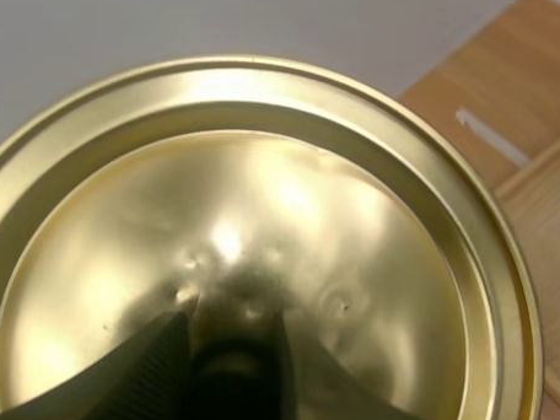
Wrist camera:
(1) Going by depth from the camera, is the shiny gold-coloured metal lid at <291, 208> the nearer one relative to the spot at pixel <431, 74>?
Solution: Yes.
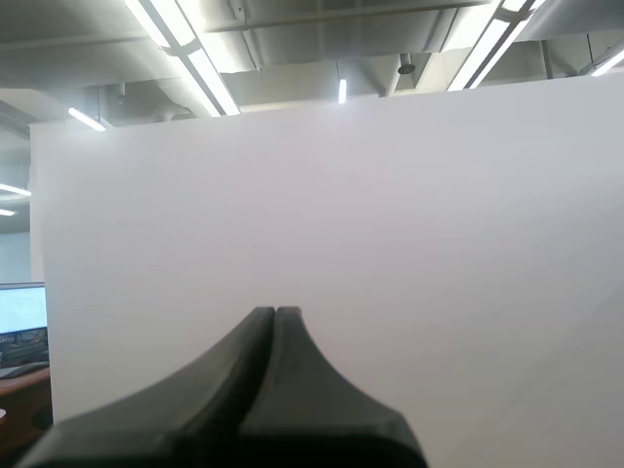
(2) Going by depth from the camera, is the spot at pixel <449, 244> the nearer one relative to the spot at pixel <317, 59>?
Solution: Yes.
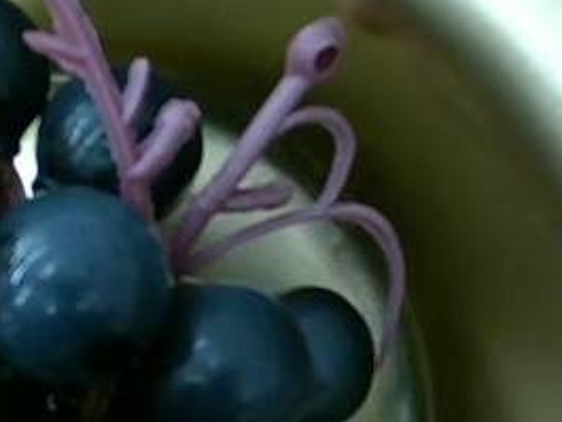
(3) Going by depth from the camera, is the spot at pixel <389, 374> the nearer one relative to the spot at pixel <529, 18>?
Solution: No.
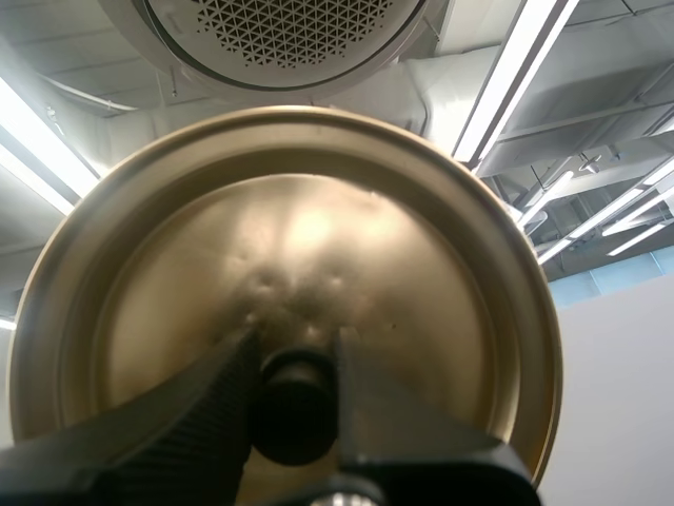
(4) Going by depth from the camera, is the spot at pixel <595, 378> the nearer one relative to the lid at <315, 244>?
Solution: No.
